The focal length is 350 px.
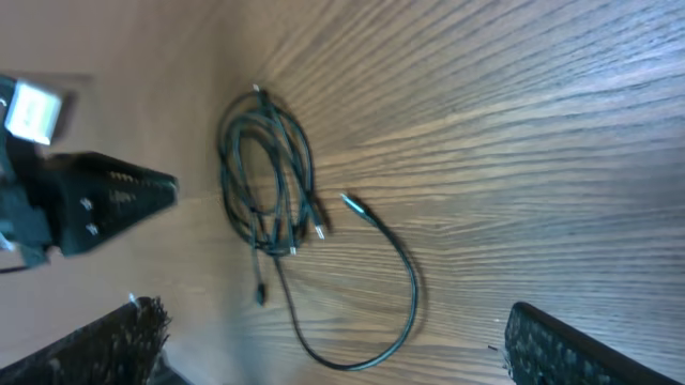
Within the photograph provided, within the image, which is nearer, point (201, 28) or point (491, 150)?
point (491, 150)

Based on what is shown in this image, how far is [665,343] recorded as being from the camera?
17.0 centimetres

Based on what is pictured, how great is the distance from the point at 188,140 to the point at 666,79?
55.0cm

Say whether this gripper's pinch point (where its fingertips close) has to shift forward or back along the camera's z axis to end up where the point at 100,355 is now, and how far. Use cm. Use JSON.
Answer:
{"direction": "back", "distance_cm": 2.2}

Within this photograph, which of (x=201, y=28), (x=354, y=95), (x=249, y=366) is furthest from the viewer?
(x=249, y=366)

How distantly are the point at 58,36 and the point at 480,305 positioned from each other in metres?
0.94

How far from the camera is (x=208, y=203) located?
539 millimetres

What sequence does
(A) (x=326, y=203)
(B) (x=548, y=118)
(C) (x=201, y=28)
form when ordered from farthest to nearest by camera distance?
1. (C) (x=201, y=28)
2. (A) (x=326, y=203)
3. (B) (x=548, y=118)

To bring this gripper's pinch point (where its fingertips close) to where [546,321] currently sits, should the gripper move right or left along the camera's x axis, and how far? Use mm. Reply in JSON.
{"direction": "right", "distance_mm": 48}

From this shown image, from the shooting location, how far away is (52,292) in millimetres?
869

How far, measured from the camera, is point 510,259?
21.6cm

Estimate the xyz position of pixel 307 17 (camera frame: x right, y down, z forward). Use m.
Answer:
(-0.028, -0.152, 0.303)

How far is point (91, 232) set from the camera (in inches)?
10.54

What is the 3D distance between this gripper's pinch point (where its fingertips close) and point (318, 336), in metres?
0.32

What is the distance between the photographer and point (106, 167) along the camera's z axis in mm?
307

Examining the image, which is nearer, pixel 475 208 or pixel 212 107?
pixel 475 208

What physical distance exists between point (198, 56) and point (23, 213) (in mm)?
301

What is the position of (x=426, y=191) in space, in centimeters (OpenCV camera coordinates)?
(6.3, 0.1, 25.1)

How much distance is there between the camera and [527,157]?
0.649 ft

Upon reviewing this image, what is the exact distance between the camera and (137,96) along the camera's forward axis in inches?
27.38

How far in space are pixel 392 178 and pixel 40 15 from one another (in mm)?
796

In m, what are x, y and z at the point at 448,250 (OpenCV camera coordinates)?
(0.078, 0.043, 0.247)

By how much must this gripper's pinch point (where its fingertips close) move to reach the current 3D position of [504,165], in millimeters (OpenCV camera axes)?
(100, -50, 113)

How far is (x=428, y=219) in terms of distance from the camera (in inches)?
10.00

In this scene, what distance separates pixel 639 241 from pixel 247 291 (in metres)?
0.45

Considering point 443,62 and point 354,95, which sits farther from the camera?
point 354,95

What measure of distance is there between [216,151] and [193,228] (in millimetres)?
194
